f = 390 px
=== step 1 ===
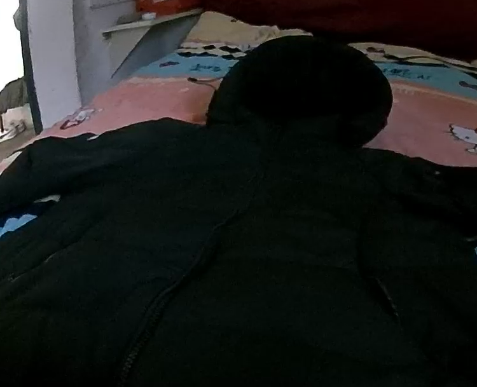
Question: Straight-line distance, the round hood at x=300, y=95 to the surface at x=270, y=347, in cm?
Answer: 51.0

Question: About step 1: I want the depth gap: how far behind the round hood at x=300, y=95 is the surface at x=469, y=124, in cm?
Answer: 17.9

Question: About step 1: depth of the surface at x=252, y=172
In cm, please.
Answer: 51.7

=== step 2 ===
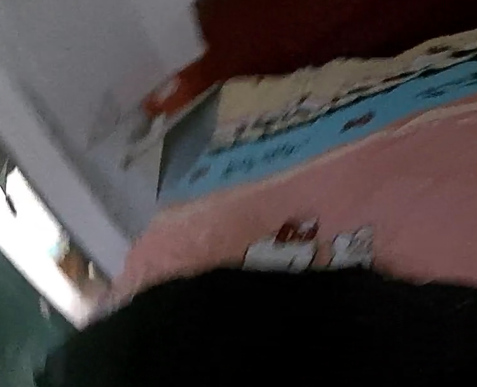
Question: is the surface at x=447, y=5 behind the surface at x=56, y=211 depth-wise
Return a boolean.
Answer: false

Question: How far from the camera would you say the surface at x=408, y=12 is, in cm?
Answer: 112.9

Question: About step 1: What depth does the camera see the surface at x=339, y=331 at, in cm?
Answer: 22.0

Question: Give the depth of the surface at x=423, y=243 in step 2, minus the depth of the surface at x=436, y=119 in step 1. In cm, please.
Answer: -41.8

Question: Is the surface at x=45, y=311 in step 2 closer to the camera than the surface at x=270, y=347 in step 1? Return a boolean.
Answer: false

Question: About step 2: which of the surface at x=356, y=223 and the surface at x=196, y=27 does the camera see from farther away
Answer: surface at x=196, y=27

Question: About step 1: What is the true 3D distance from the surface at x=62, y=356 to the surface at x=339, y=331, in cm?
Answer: 18.2

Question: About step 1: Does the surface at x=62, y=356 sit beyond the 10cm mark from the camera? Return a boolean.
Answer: true

